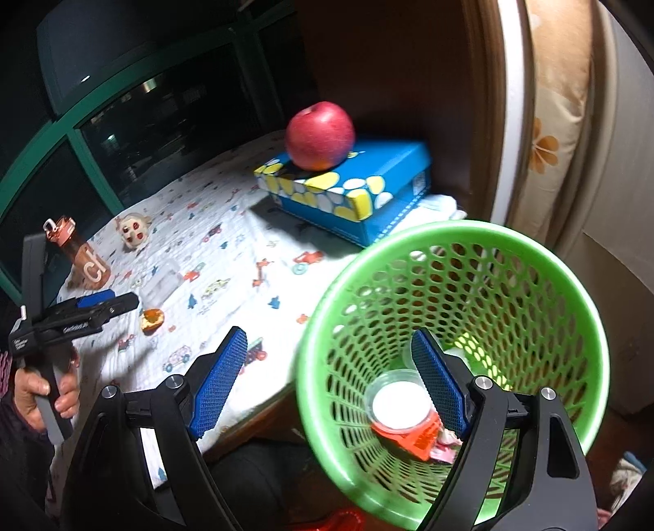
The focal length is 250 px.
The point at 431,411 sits 26.0 centimeters from the camera.
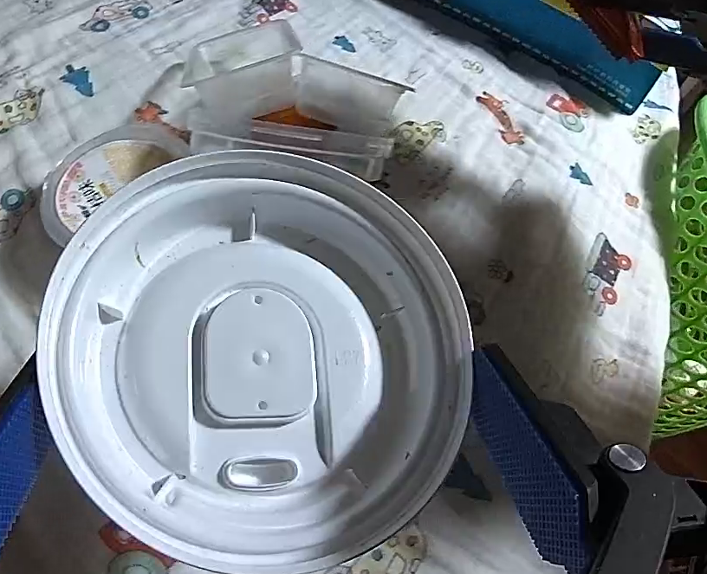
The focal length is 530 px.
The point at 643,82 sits 36.0 centimeters from the camera.
